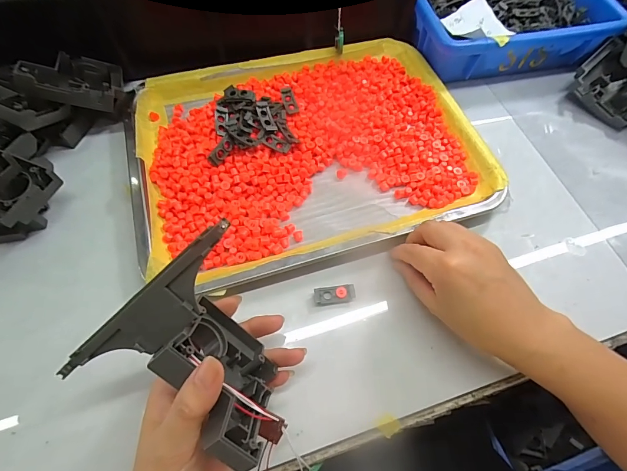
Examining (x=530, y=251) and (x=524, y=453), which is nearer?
(x=530, y=251)

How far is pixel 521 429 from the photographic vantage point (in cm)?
70.2

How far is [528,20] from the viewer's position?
0.44m

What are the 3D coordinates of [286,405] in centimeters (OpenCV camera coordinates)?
(-2.1, 12.8, 25.8)

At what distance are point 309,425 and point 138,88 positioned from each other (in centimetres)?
37.5

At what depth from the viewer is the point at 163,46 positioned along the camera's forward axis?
43.1 cm

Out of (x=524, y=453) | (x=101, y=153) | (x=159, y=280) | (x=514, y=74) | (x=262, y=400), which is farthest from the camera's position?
(x=524, y=453)

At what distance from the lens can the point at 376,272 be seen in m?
0.31

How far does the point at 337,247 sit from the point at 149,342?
162 millimetres

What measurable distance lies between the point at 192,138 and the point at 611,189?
0.45 meters

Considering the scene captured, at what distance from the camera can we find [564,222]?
1.133ft

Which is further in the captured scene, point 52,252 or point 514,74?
point 514,74

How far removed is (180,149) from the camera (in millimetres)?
343

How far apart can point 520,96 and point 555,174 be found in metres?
0.12

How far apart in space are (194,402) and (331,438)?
0.411 feet

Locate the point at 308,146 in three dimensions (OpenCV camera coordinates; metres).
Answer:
(-0.005, -0.092, 0.353)

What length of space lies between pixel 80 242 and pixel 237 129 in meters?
0.18

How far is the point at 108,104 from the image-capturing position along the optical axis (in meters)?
0.34

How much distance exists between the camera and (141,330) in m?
0.19

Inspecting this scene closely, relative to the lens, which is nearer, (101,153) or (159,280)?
(159,280)

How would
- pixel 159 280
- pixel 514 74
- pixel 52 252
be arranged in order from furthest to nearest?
pixel 514 74, pixel 52 252, pixel 159 280

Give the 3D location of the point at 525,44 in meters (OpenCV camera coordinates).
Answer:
(0.251, -0.226, 0.406)

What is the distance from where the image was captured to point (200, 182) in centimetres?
32.5
